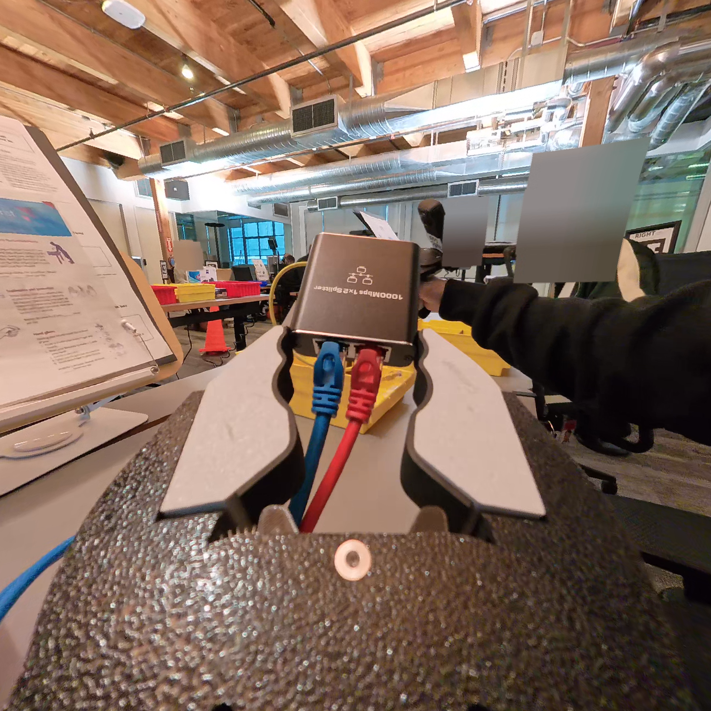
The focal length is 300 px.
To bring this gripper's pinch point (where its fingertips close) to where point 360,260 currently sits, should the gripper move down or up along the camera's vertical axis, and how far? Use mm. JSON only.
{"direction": "up", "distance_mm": 33}

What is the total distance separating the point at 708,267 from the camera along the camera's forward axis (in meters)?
0.854

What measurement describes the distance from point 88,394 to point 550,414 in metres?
1.203

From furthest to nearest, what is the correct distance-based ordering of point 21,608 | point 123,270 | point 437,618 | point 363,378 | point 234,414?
point 123,270 > point 21,608 > point 363,378 > point 234,414 > point 437,618

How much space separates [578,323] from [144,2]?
428.1 cm

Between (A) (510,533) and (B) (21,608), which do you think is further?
(B) (21,608)

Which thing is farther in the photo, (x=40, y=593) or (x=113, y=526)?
(x=40, y=593)

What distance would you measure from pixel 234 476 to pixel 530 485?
6.5cm

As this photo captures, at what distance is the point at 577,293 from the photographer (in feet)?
3.301

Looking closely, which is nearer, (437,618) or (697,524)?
(437,618)

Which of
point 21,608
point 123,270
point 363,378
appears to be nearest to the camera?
point 363,378

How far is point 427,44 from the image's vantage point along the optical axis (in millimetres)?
3346

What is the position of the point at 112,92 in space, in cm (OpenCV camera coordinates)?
(-353.5, -381.5, 433.1)

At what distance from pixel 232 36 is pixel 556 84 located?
3.431 metres

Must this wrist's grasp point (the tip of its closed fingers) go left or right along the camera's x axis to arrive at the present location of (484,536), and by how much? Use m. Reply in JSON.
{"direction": "right", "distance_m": 0.027}

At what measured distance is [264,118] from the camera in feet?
15.355

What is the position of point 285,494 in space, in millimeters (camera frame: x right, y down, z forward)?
(-17, 34, 72)

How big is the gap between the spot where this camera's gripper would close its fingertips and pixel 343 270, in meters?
0.029

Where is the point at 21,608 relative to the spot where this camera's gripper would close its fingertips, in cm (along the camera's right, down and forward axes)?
(-26.1, 20.9, 9.1)

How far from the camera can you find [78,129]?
477.3 centimetres

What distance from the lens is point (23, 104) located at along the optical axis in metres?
4.314

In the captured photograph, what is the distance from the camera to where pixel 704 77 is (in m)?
2.360

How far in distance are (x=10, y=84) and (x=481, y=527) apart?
629.9 centimetres

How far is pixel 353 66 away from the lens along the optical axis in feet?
10.710

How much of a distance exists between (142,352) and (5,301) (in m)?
0.153

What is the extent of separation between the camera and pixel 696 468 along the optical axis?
1.544m

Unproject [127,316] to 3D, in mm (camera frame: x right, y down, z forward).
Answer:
(-366, -63, 478)
